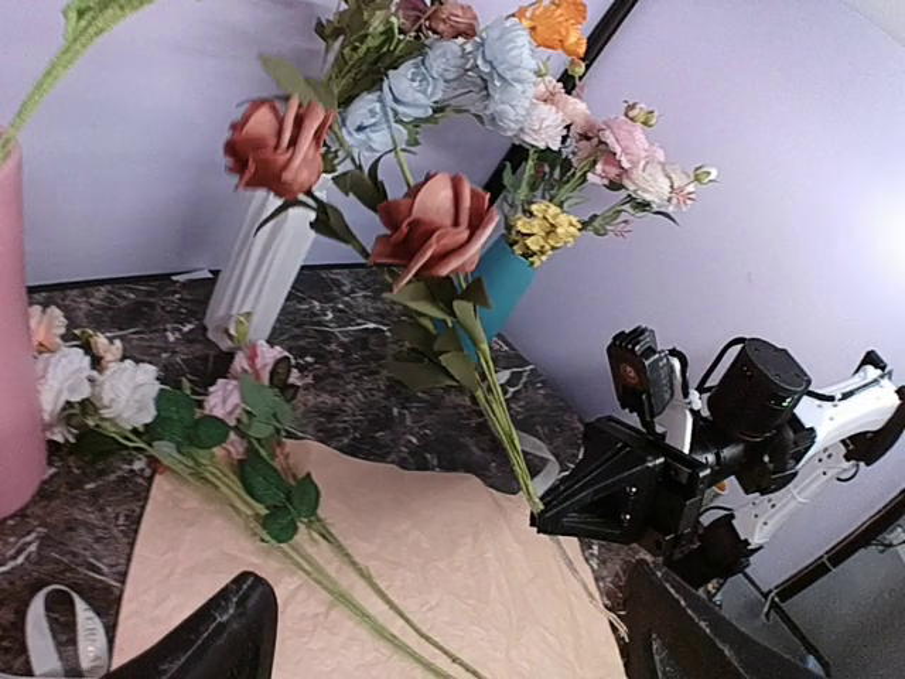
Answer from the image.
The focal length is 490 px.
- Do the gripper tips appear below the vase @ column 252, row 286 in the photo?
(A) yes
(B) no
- A
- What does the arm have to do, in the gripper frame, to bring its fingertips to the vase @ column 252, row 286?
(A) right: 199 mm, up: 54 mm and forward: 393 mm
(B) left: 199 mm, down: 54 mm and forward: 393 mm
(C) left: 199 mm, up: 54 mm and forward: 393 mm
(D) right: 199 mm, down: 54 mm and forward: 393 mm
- B
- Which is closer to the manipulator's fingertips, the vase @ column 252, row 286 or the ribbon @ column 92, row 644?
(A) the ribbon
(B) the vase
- A
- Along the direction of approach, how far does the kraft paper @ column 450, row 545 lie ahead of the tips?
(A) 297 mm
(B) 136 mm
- A
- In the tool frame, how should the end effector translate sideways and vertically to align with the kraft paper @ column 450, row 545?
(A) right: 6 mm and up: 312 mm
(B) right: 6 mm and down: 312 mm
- B
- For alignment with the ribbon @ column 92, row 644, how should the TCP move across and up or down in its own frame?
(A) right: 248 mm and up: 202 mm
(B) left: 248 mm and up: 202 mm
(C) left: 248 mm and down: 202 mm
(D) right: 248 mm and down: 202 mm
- C
